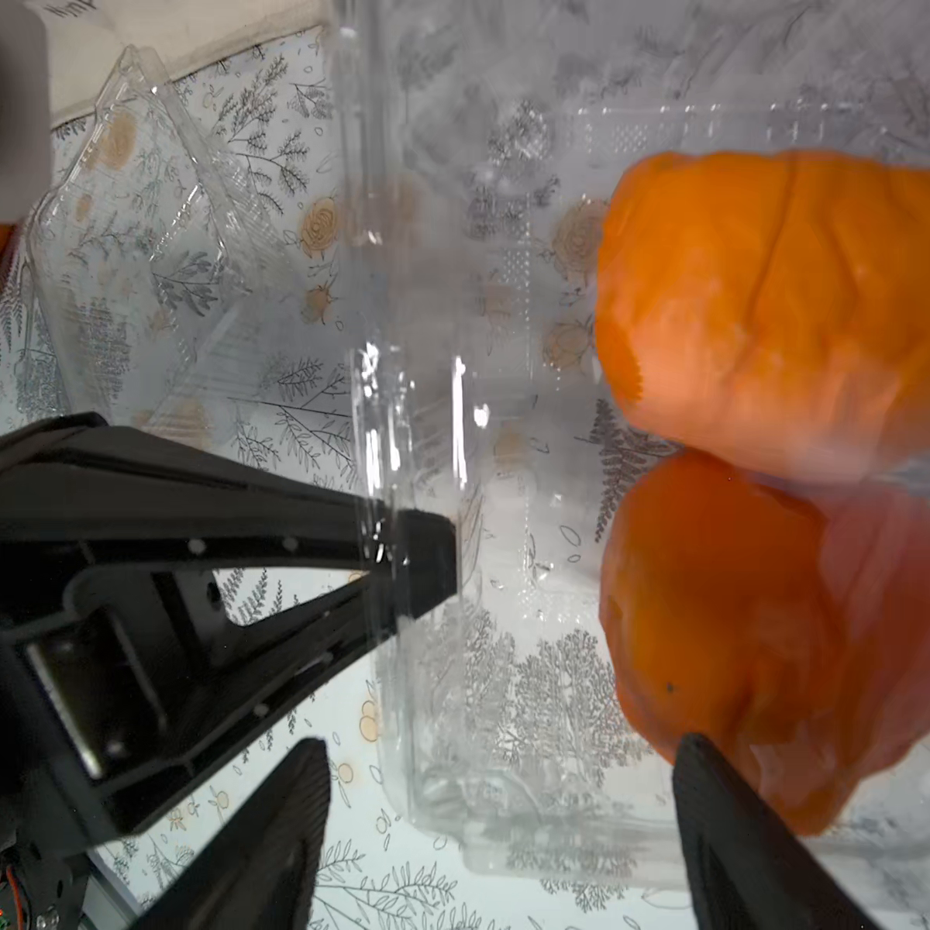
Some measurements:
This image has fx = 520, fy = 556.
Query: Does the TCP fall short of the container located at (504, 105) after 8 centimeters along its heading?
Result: Yes
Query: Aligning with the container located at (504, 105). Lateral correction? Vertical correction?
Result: 0.3 centimeters right; 11.8 centimeters up
